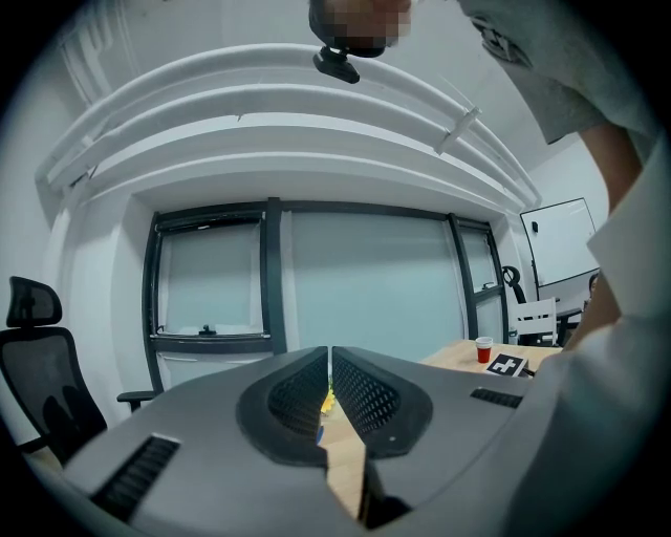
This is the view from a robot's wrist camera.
Let me know the depth of the spot at pixel (x=197, y=255). Reply in plain English.
That's 85 cm.
Checking: how far is the spot at pixel (x=446, y=272) from my camera right now? Reply in plain English.
I'd estimate 131 cm.
Estimate the distance from the camera to the spot at pixel (x=324, y=168). Reply in plain English.
77 cm.
How far is the spot at pixel (x=269, y=279) from where the picture was taken? Reply in plain English.
The spot at pixel (x=269, y=279) sits about 85 cm away.
How far does the camera sit from the spot at pixel (x=188, y=274)? Reply in plain English.
It's roughly 82 cm from the lens.
Depth of the spot at pixel (x=204, y=197) from the viewer? Reply in plain English.
Somewhere near 77 cm.
